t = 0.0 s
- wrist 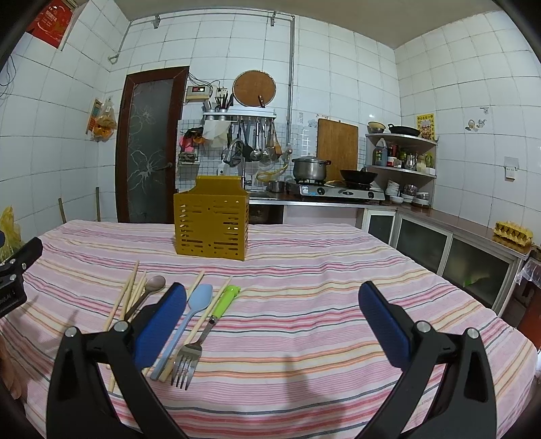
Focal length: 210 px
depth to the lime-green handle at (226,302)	10.2 in.
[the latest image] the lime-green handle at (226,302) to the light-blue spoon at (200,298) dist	1.5 in.
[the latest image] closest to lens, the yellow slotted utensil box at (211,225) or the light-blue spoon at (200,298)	The light-blue spoon.
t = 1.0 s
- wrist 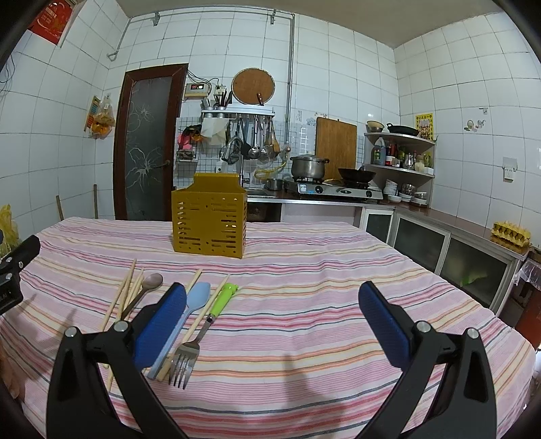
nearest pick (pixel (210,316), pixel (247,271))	Pixel (210,316).
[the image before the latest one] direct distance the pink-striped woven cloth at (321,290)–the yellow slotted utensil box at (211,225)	9.5 in.
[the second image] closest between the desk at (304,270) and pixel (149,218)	The desk at (304,270).
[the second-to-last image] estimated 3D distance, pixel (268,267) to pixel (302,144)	61.5 in.
